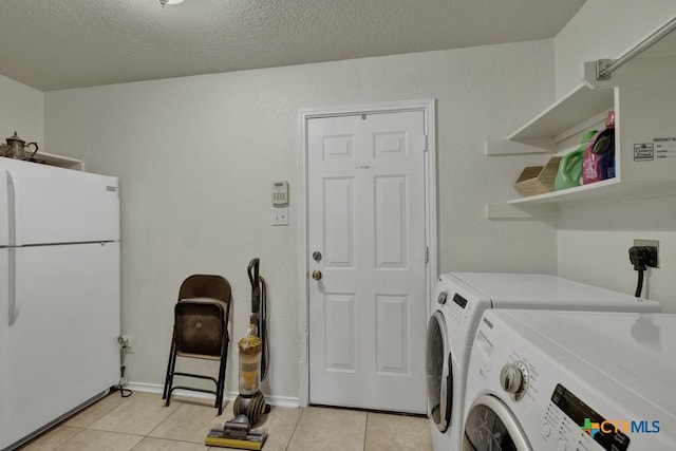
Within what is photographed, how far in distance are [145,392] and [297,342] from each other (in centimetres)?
128

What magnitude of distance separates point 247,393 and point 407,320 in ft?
3.62

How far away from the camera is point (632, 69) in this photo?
94 cm

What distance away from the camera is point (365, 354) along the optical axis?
81.0 inches

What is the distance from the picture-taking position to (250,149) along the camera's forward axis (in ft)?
7.29

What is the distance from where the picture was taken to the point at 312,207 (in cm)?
213

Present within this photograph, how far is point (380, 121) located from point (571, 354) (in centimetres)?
172

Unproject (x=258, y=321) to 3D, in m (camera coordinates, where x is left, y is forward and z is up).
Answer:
(0.54, 2.06, -0.65)

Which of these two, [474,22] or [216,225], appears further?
[216,225]

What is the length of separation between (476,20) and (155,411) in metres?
3.17

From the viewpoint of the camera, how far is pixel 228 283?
2225 mm

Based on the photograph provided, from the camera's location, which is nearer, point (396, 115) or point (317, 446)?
point (317, 446)

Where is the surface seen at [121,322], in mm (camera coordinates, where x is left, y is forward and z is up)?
(1685, 2391, -758)

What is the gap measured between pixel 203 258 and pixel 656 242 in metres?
2.51

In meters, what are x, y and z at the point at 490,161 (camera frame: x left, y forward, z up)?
(-0.97, 1.95, 0.41)

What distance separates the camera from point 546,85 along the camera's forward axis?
1893 millimetres

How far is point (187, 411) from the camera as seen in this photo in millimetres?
2084

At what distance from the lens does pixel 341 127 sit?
2102mm

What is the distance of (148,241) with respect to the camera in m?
2.37

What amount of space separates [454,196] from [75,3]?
7.67 ft
